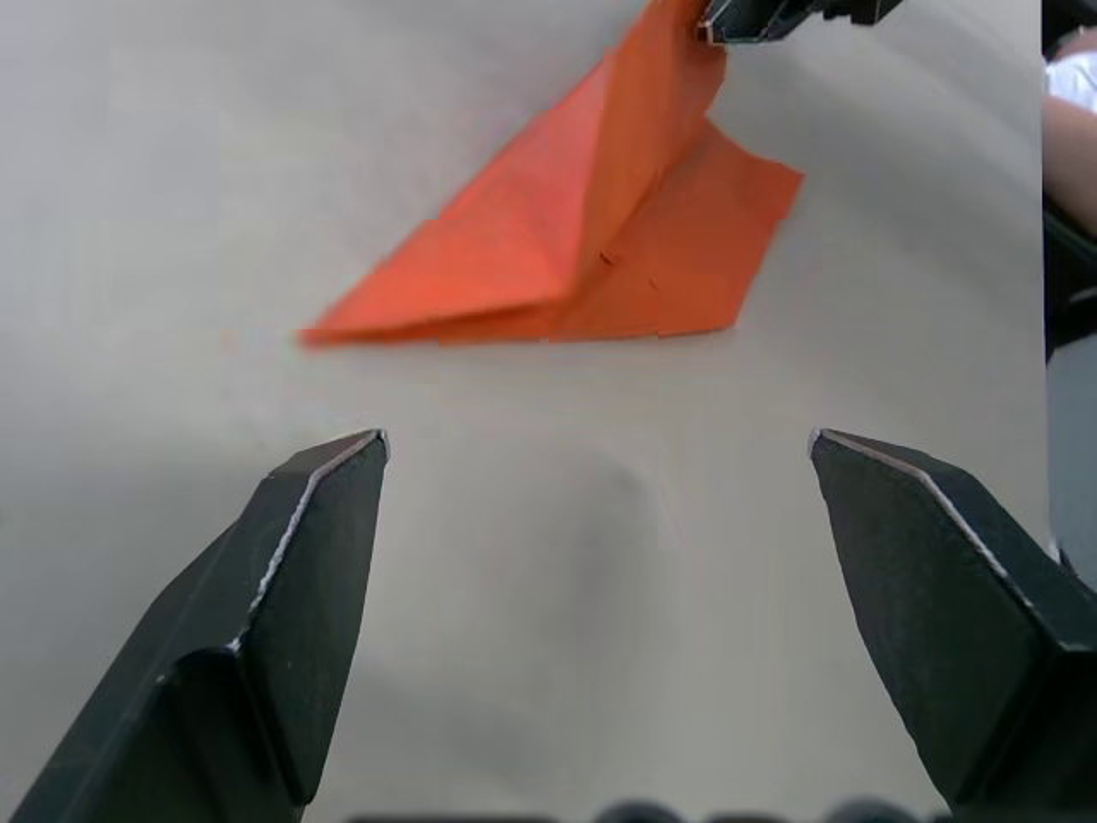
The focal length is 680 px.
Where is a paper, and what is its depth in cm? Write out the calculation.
Location: (623, 222)
Endpoints: (494, 159), (660, 334)
Apparent size = √((660 − 494)² + (334 − 159)²) = 241 px
Actual size ≈ 6.4 cm
Distance from the camera = focal length × actual size / apparent size = 680 × 6.4 / 241 = 18.1 cm
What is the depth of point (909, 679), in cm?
7.5
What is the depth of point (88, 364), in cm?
11.8
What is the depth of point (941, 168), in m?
0.278
